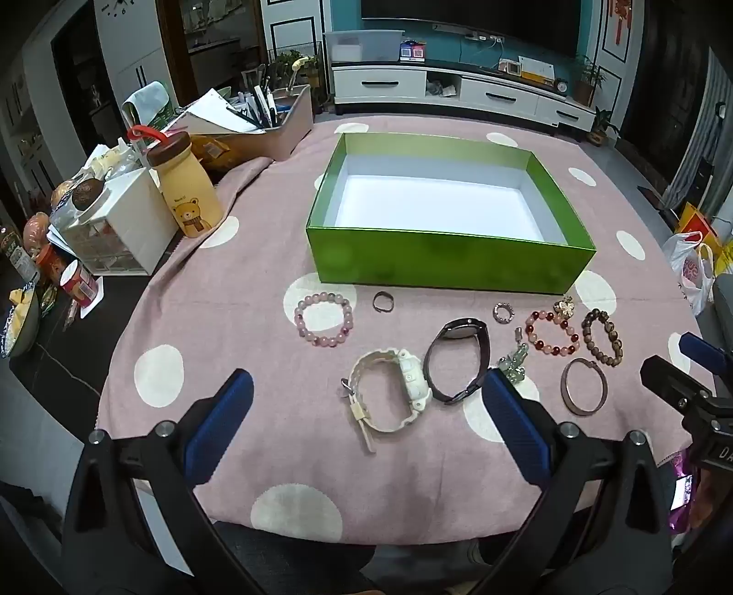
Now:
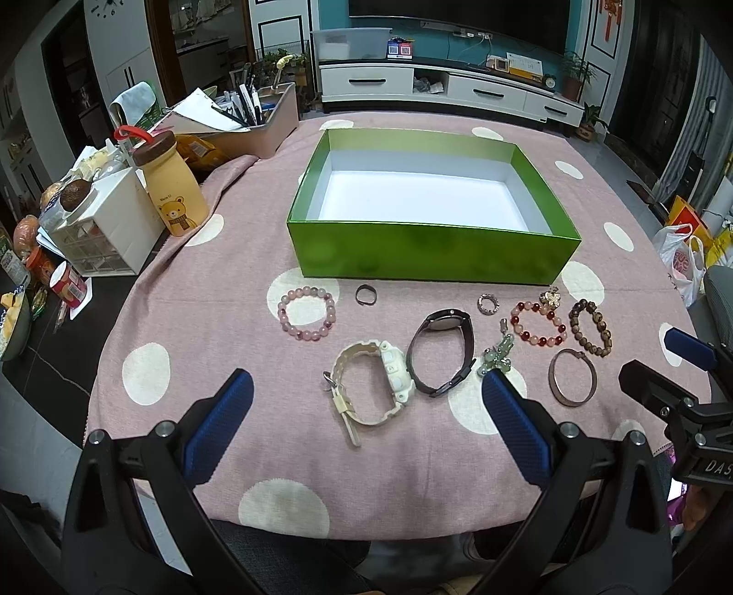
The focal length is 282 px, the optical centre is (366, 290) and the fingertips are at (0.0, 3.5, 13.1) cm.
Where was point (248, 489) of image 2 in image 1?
[261, 494]
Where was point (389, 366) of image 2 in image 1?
[407, 374]
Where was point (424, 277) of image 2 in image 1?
[441, 284]
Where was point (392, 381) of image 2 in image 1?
[410, 389]
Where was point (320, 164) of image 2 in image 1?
[337, 168]
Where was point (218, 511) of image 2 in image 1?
[227, 513]
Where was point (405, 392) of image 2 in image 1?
[422, 401]
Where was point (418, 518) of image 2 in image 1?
[429, 524]
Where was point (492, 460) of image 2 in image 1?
[503, 468]
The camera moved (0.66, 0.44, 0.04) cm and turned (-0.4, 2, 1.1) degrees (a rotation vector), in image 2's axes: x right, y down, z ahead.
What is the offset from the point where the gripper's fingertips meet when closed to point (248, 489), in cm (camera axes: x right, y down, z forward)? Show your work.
Same point in image 1: (261, 494)
Lens distortion: too large to triangulate
Depth ≈ 16.1 cm
Right of the camera ≈ -9.1 cm
Down from the camera ≈ 15.3 cm
From the fingertips = (right, down, depth) - fingertips = (-9.1, 15.3, 16.1) - (0.0, 3.5, 13.1) = (-9.1, 11.8, 3.0) cm
Would closing now pinch that exact spot? no
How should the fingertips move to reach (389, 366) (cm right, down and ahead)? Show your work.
Same point in image 1: (407, 374)
Lens distortion: small
Without the rotation = (407, 374) rotated by (0.4, -2, -1.1) degrees = (398, 371)
Parallax in x = 398 - 389 = 9 px, too small to triangulate
Depth ≈ 18.3 cm
Right of the camera ≈ 1.5 cm
Down from the camera ≈ 5.1 cm
From the fingertips = (right, down, depth) - fingertips = (1.5, 5.1, 18.3) - (0.0, 3.5, 13.1) = (1.5, 1.6, 5.2) cm
Would closing now pinch that exact spot? no
